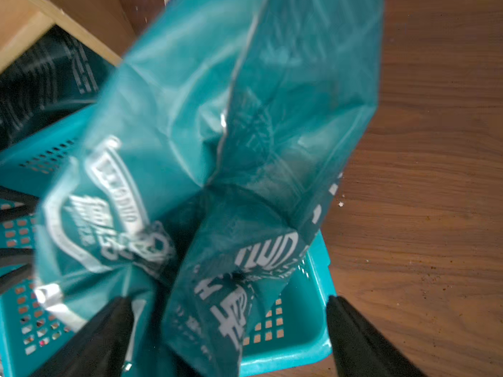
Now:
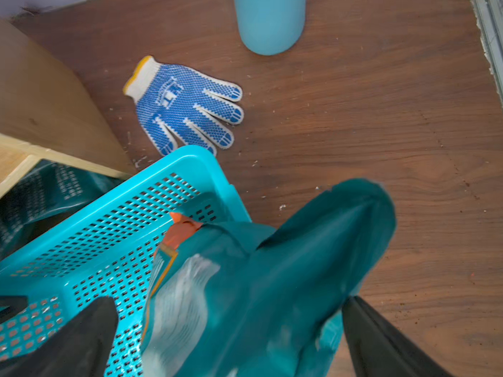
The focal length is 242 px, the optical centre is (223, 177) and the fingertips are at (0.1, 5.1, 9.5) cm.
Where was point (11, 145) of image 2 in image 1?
out of view
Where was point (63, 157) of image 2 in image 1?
[78, 30]
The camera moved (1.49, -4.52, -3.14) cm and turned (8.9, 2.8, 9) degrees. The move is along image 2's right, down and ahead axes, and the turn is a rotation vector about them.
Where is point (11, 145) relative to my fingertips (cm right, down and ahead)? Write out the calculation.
Match in image 1: out of view, so can't triangulate
Depth by eye ≈ 20.4 cm
Right of the camera ≈ -18.0 cm
Down from the camera ≈ -2.5 cm
Offset = (right, down, depth) − fingertips = (-18.0, -2.5, 20.4) − (0.1, 5.1, 9.5) = (-18.1, -7.6, 10.9) cm
Would closing now pinch that exact spot? no
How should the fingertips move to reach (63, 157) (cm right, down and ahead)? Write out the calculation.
Match in image 1: (78, 30)
Lens distortion: small, but non-square pixels can throw off triangulation
Depth by eye ≈ 25.2 cm
Right of the camera ≈ -16.7 cm
Down from the camera ≈ -1.9 cm
Offset = (right, down, depth) − fingertips = (-16.7, -1.9, 25.2) − (0.1, 5.1, 9.5) = (-16.8, -7.0, 15.7) cm
Would closing now pinch that exact spot? no
